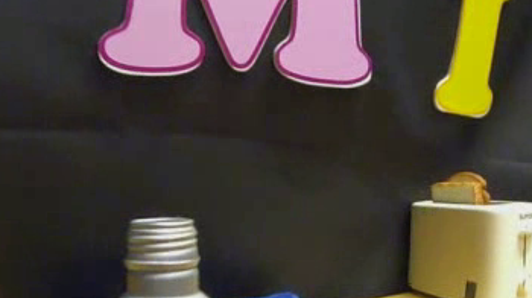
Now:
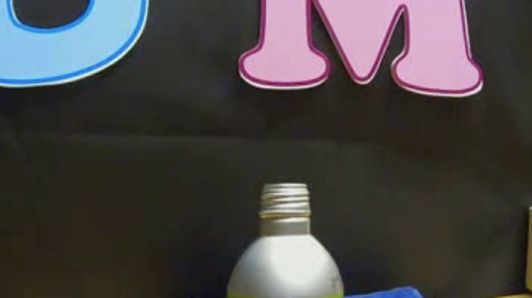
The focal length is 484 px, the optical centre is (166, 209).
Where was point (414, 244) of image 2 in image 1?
[290, 244]
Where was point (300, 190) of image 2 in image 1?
[182, 231]
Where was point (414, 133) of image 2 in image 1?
[293, 126]
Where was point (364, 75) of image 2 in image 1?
[242, 61]
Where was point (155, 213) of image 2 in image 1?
out of view
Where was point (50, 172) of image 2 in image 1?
out of view
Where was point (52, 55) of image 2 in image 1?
out of view
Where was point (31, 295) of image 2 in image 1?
out of view
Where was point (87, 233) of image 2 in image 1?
out of view
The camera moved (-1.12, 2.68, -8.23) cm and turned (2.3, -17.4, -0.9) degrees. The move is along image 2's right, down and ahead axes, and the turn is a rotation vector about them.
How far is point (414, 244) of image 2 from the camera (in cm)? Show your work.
Match in image 1: (290, 244)
Lens distortion: too large to triangulate
Depth ≈ 62.4 cm
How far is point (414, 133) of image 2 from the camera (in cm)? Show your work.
Match in image 1: (293, 126)
Lens distortion: too large to triangulate
Depth ≈ 59.4 cm
